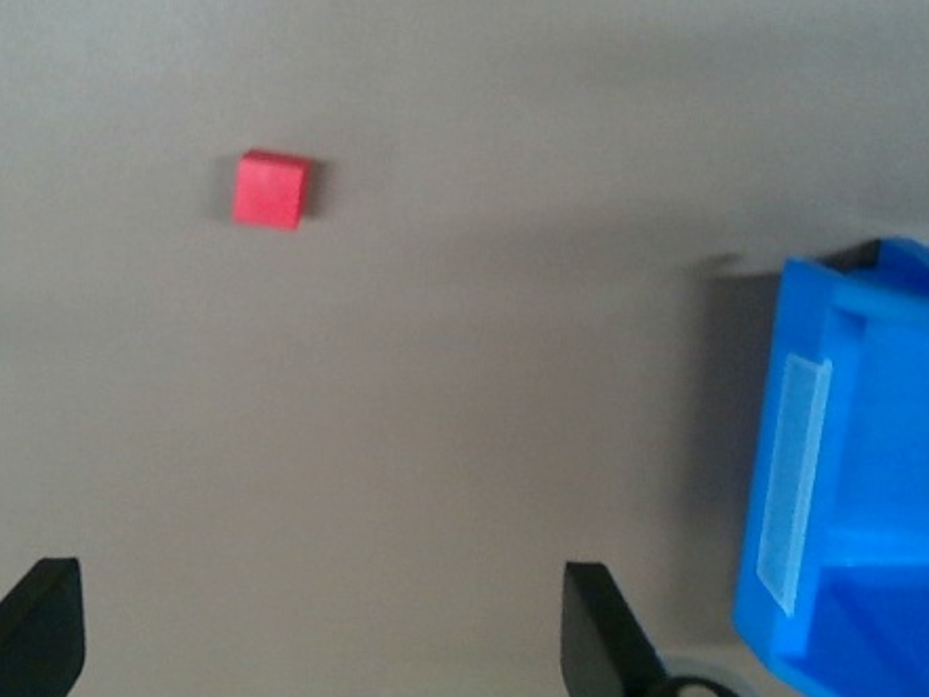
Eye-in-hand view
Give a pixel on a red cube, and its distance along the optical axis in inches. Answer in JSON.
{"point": [268, 190], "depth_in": 17}
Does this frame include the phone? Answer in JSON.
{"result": false}
